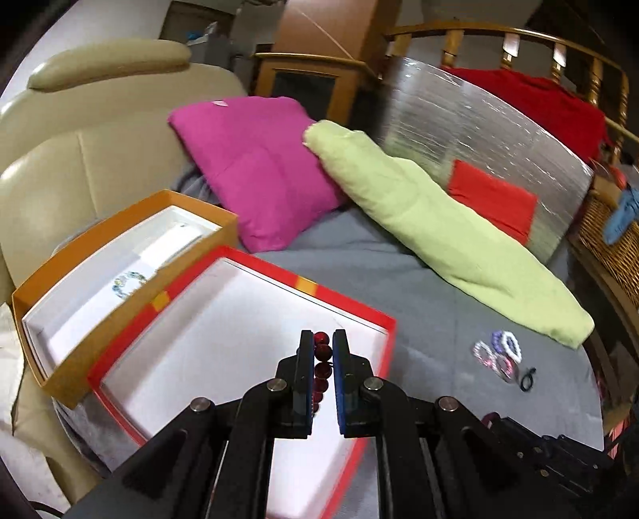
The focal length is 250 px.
Q: Looking at this photo, is point 179,237 farther from the camera than point 355,67? Format: JSON
A: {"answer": false}
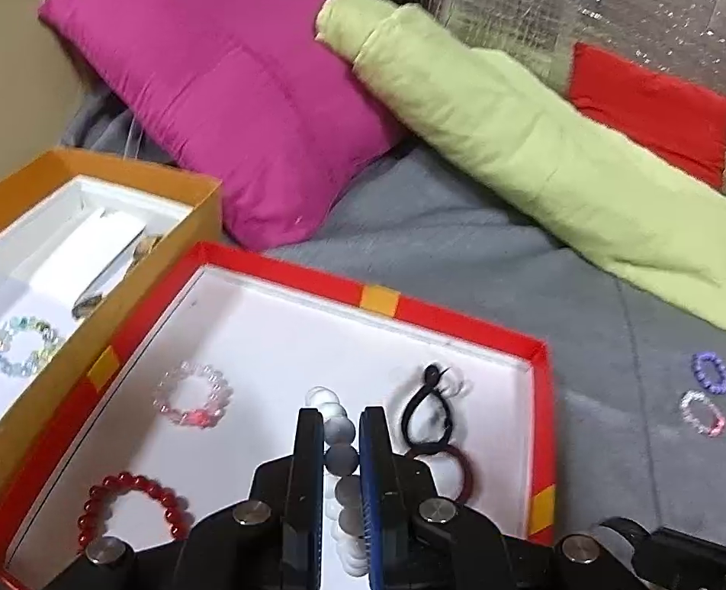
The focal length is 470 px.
Q: Looking at this photo, is point 146,46 farther from the camera than point 485,183? Format: JSON
A: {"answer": false}
